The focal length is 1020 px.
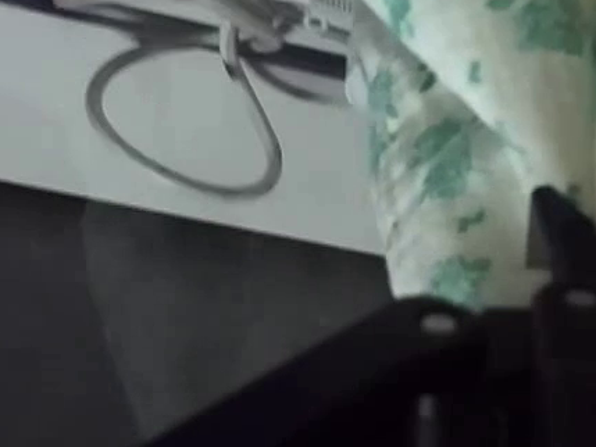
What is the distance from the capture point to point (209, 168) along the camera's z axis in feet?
2.102

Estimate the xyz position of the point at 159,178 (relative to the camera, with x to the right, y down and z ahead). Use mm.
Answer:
(-81, -28, 616)

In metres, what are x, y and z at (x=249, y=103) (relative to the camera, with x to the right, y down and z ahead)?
(-0.026, -0.066, 0.559)

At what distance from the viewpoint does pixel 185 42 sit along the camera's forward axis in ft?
1.805

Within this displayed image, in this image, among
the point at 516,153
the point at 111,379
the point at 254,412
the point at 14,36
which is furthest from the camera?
the point at 111,379

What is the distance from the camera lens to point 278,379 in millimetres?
111

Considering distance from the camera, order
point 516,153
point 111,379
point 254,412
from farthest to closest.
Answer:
point 111,379 > point 516,153 > point 254,412

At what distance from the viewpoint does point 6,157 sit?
656mm

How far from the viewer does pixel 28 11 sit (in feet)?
1.817

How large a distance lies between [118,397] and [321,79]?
227mm

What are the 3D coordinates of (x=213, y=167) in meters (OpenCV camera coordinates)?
(-0.051, -0.035, 0.638)

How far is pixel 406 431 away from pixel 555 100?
0.060 metres

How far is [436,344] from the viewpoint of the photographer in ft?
0.380

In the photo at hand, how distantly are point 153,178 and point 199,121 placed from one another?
2.73 inches

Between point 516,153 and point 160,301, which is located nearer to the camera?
point 516,153

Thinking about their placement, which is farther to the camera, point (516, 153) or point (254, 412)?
point (516, 153)

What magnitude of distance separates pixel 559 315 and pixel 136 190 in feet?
1.852

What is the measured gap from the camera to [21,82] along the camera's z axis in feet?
1.972

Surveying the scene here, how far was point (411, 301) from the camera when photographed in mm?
123

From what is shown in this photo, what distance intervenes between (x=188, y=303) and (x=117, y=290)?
4.5 centimetres

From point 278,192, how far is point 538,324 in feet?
1.753

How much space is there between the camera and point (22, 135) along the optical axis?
25.08 inches
